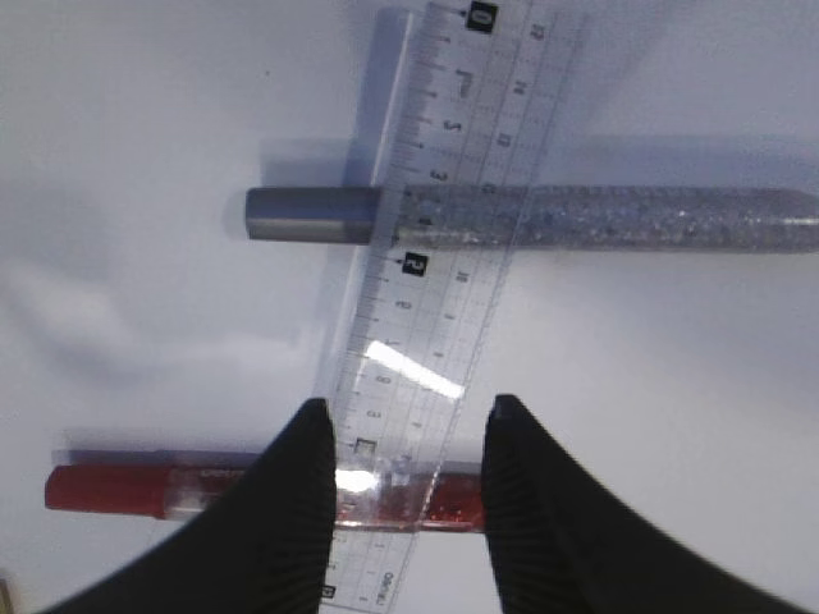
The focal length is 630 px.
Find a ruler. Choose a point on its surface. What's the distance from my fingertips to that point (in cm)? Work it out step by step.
Where the fingertips would meet: at (405, 414), depth ~ 12.1 cm
Ruler: at (490, 64), depth ~ 11.8 cm
Ahead = object depth - fingertip depth = 11.8 - 12.1 = -0.3 cm
Right of the fingertips ~ 1.6 cm
Down from the fingertips ~ -6.6 cm
Straight-line distance = sqrt(ahead**2 + right**2 + down**2) = sqrt((-0.3)**2 + 1.6**2 + (-6.6)**2) = 6.8 cm
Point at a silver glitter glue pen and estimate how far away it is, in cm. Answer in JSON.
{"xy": [765, 220], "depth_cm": 13.4}
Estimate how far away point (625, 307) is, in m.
0.154
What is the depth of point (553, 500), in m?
0.081
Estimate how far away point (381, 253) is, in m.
0.134
